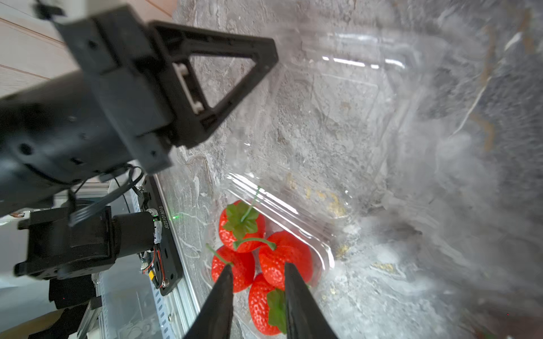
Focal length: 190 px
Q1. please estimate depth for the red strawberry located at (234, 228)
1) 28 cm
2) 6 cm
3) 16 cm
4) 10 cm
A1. 3

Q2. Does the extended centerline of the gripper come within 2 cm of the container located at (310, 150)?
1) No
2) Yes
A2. 1

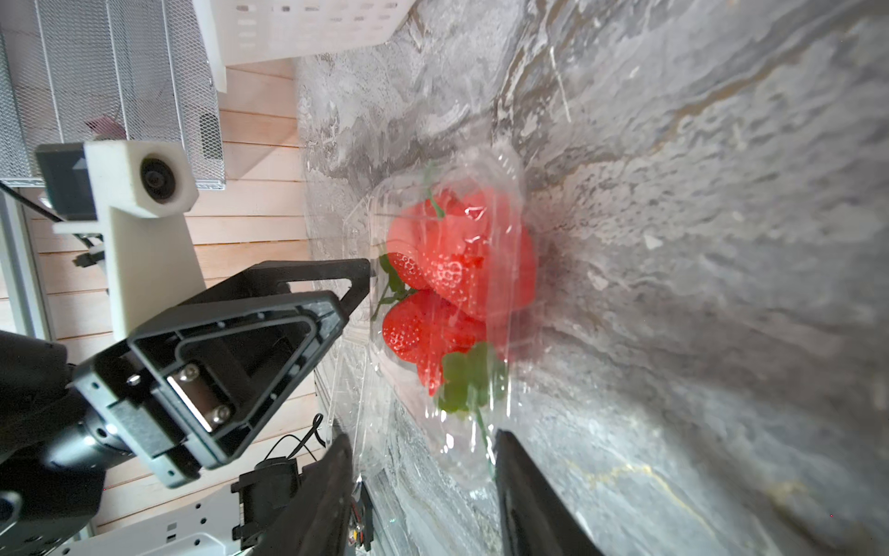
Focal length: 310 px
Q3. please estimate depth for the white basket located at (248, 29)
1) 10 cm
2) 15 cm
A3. 2

